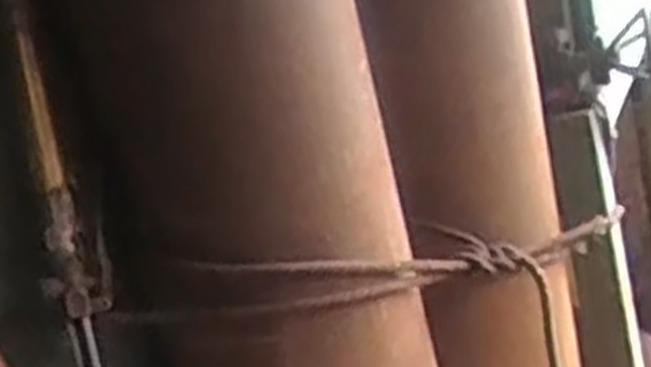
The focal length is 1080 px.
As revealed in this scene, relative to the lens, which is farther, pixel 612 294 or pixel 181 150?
pixel 612 294

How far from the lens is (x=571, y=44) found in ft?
3.808

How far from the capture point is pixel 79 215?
0.859 meters

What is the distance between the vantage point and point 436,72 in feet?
3.462

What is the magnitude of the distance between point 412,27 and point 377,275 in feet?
0.934

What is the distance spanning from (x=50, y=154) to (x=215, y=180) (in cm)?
12.7

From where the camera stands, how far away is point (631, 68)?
114.4 centimetres

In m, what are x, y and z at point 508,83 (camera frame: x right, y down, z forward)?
(0.177, -0.097, 1.032)

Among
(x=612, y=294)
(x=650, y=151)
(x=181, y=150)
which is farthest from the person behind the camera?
(x=650, y=151)

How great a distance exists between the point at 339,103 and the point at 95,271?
0.764 feet

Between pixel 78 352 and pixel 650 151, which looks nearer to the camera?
pixel 78 352

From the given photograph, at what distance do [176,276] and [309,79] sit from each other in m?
0.187

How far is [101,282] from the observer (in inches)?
33.97

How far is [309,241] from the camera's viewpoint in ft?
2.778

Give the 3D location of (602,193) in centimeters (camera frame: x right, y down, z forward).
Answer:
(31.3, 1.1, 119.8)

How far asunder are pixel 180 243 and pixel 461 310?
267 mm

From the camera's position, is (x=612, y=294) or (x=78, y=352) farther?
(x=612, y=294)

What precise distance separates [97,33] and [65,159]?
104 mm

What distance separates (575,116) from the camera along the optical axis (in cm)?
111.5

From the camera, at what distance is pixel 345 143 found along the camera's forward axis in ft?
2.747

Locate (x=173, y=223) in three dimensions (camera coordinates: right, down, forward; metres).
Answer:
(-0.119, 0.032, 0.859)

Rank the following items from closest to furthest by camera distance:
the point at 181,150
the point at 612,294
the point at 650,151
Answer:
1. the point at 181,150
2. the point at 612,294
3. the point at 650,151

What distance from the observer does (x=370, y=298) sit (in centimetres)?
84.9
